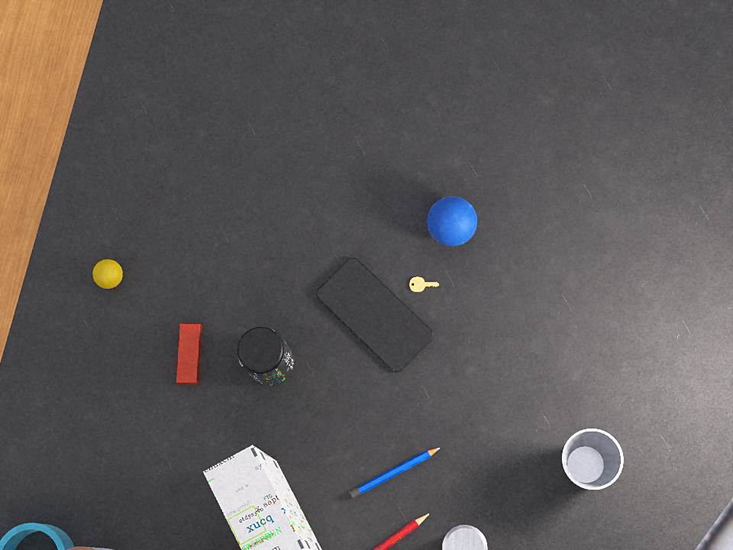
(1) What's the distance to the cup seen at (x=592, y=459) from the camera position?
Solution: 1.63 metres.
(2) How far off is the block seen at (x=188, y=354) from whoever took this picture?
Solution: I'd estimate 1.69 metres.
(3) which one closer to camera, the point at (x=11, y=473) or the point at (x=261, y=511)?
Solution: The point at (x=261, y=511).
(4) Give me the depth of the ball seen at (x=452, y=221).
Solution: I'd estimate 1.65 metres.
